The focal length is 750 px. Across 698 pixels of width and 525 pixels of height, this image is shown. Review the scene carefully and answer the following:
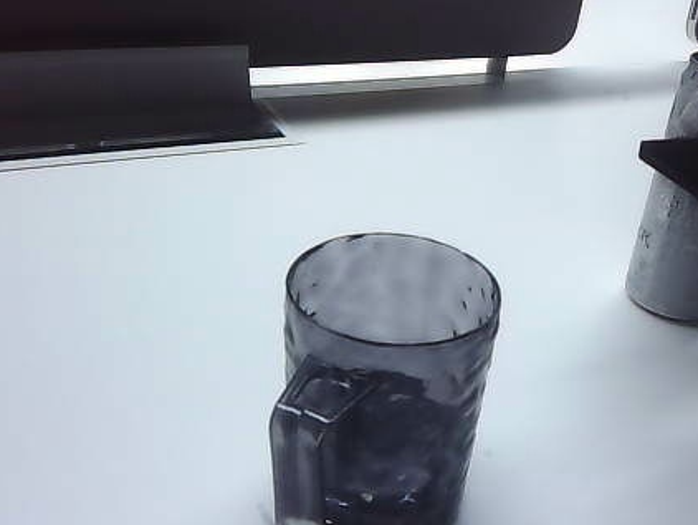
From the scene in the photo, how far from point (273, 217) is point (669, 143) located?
25.8cm

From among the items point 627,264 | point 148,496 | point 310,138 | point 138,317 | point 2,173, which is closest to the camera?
point 148,496

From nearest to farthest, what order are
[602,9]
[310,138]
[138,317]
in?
[138,317] → [310,138] → [602,9]

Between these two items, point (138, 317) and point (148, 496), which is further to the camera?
point (138, 317)

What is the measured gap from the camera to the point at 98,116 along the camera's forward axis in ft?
2.14

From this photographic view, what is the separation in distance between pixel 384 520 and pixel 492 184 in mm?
366

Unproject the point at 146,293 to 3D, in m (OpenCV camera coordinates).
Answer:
(-0.112, 0.017, 0.427)

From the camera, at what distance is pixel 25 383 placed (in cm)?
35.7

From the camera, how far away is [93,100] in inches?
25.62

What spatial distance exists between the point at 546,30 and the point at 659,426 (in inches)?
24.15

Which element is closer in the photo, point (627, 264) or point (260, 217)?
point (627, 264)

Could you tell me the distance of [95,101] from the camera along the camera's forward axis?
0.65 metres

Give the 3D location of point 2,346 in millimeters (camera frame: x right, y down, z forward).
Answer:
(-168, 41, 381)

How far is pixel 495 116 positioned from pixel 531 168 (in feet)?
0.43

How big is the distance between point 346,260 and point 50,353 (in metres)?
0.17

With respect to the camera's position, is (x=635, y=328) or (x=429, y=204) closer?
(x=635, y=328)

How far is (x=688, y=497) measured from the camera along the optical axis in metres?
0.31

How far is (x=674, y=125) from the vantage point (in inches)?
15.30

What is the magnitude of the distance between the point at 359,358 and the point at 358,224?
11.21 inches

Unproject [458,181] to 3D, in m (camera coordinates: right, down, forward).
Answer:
(0.087, -0.064, 0.588)

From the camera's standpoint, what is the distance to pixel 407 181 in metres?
0.58

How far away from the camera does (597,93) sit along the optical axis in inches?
32.44

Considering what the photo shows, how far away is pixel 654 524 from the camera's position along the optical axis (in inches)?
11.64
